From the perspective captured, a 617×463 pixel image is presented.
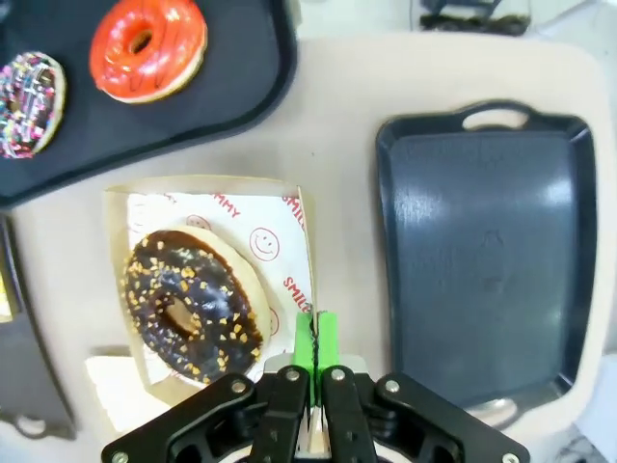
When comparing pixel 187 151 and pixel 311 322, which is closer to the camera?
pixel 311 322

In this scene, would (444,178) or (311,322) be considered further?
(444,178)

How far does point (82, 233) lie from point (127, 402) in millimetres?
244

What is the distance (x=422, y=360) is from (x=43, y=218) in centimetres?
51.5

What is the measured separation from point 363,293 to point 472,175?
178 millimetres

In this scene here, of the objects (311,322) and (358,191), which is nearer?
(311,322)

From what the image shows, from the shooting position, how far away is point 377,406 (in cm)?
9.4

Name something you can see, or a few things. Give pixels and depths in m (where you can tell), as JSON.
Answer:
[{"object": "empty black tray", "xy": [482, 251], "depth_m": 0.364}, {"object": "red donut", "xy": [147, 49]}, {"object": "chocolate donut", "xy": [190, 305]}, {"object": "purple sprinkled donut", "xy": [28, 92]}]

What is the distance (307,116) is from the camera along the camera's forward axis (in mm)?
345

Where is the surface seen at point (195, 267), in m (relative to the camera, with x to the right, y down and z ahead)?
(-0.054, 0.013, 0.159)

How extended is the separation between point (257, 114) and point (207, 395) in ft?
1.00

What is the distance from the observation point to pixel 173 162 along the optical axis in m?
0.35

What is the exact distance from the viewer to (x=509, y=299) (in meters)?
0.38

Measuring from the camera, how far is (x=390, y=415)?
0.300ft

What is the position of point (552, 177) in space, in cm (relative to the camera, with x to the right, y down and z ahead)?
(29.6, -7.5, 34.9)

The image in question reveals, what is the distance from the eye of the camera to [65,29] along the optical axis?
31.8 cm

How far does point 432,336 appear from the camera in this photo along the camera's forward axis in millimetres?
382

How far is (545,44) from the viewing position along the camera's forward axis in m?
0.32
